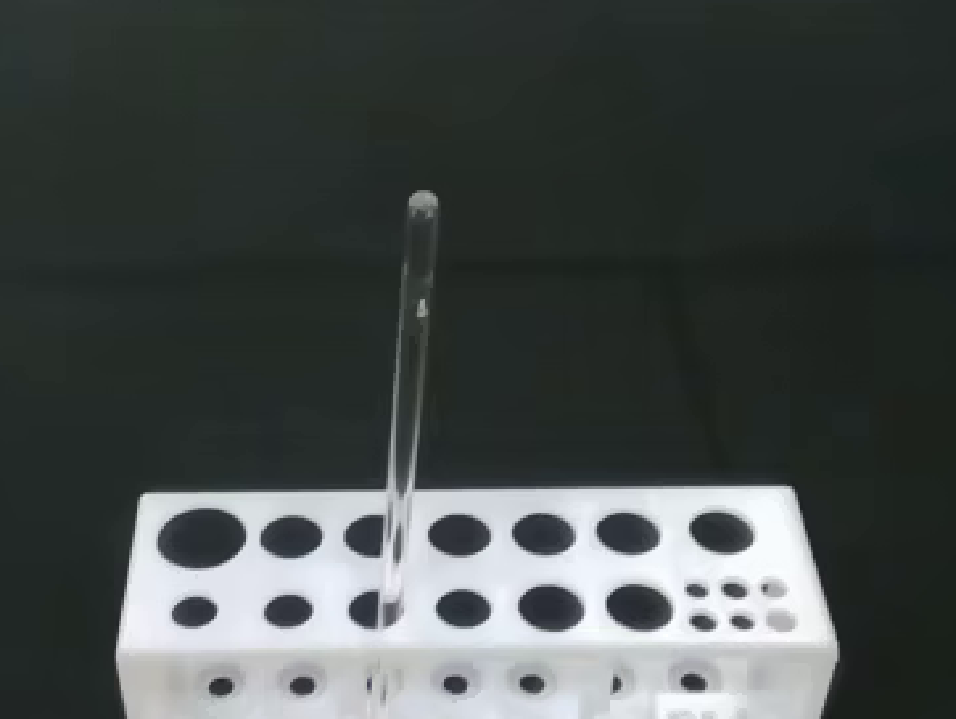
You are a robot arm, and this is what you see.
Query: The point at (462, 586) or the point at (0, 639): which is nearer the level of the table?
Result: The point at (0, 639).
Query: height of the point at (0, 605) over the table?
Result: ~0.0 centimeters.
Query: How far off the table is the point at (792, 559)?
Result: ~9.5 centimeters.
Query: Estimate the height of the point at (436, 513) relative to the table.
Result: ~9.1 centimeters.
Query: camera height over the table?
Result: ~49.1 centimeters.
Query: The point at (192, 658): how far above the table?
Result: ~8.6 centimeters.
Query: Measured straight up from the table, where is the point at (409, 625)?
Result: ~9.1 centimeters.
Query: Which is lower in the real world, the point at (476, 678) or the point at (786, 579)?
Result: The point at (476, 678).
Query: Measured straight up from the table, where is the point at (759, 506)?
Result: ~9.4 centimeters.
